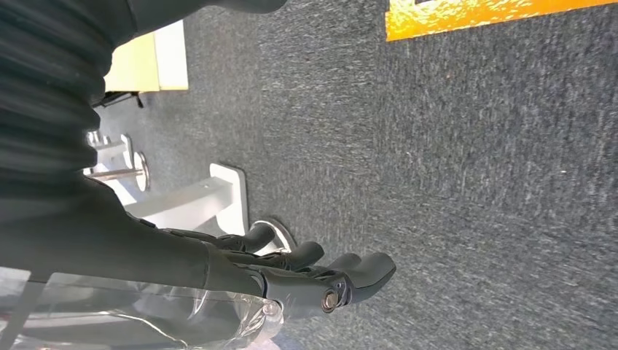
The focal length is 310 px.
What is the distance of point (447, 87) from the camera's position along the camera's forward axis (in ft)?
1.968

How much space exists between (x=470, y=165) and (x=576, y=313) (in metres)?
0.294

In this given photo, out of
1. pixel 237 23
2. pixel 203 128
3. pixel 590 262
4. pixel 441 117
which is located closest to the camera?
pixel 590 262

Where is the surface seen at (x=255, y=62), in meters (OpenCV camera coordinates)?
(-0.179, -0.398, 1.066)

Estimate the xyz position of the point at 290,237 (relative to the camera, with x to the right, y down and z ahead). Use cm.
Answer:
(-6.2, 20.4, 110.3)

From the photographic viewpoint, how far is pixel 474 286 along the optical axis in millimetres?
642

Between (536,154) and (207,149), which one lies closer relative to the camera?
(536,154)

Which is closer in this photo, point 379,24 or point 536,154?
point 536,154

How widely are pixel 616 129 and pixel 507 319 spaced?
38.4 centimetres

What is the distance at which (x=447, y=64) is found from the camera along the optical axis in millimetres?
590

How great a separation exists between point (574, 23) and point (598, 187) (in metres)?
0.241

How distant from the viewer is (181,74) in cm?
152.4

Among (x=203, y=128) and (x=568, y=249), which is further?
(x=203, y=128)

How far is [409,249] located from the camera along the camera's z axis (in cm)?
74.3

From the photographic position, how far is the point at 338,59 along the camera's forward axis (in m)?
0.792

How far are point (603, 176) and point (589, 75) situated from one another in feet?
0.488

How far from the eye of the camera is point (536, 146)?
51.1cm

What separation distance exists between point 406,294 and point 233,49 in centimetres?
100.2

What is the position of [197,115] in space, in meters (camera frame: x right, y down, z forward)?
(-0.527, -0.304, 1.496)

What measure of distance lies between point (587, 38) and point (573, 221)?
27.3 centimetres

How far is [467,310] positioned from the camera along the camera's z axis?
2.172 feet

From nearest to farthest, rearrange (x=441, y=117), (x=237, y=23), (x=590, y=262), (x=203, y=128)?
(x=590, y=262), (x=441, y=117), (x=237, y=23), (x=203, y=128)

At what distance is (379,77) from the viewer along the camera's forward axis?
28.05 inches
